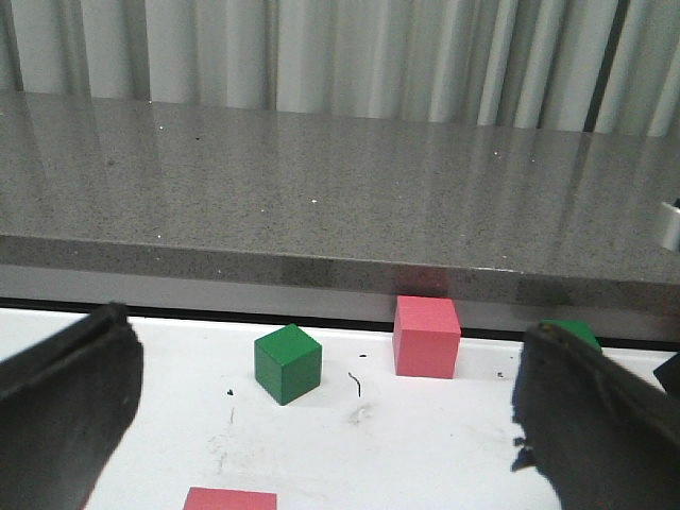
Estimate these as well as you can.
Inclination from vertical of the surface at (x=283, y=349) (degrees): 89 deg
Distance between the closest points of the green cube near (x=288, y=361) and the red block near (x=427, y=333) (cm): 7.9 cm
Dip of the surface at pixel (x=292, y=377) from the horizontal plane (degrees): 89 deg
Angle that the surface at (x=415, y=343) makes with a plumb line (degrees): 0 deg
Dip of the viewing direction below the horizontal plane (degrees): 30 deg
